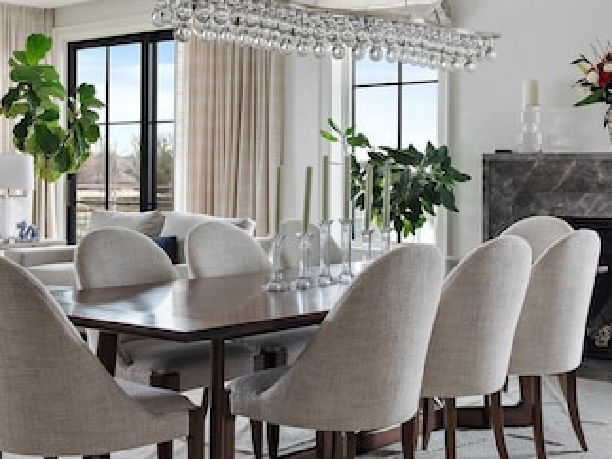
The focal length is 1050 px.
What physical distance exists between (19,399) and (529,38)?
4.60 m

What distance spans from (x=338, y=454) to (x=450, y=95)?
142 inches

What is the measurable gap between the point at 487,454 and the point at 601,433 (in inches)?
26.7

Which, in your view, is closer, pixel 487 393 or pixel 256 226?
pixel 487 393

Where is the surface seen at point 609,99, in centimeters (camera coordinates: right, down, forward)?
(173, -74, 592)

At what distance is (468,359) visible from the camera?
3.50 meters

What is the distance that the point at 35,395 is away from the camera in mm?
2797

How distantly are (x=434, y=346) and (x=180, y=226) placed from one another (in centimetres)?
394

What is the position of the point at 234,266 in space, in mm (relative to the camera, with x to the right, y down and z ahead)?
(-310, 159, 4524)

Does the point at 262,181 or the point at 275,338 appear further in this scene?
the point at 262,181

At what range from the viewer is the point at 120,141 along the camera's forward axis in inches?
368

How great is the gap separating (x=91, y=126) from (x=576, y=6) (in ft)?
14.2

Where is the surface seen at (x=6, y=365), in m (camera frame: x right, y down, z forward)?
(-0.79, 0.36, 2.79)

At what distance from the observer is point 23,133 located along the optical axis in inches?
339

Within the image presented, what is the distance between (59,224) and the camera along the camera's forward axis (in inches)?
382

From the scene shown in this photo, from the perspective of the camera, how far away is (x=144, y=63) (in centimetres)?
912

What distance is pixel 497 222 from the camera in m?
6.41

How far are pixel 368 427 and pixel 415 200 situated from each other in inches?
136

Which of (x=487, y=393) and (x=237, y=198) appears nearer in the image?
(x=487, y=393)

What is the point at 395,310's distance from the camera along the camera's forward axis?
3038mm

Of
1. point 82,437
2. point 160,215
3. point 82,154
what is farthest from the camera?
point 82,154

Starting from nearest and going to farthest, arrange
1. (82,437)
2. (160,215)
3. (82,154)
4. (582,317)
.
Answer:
(82,437) < (582,317) < (160,215) < (82,154)

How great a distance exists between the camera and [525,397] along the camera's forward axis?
441cm
